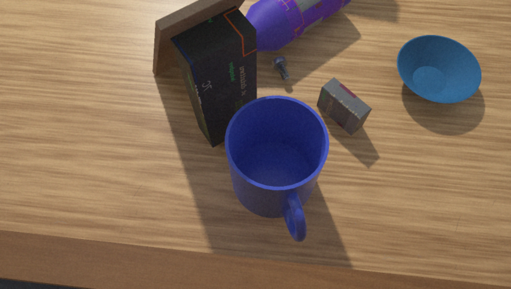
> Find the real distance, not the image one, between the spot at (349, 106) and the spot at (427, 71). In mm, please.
143
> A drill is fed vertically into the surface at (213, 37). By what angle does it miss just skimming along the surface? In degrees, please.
90
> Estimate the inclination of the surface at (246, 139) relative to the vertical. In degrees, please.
0
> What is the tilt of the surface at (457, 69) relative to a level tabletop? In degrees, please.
43
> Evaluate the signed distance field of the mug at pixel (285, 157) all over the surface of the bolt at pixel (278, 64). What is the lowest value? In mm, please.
79
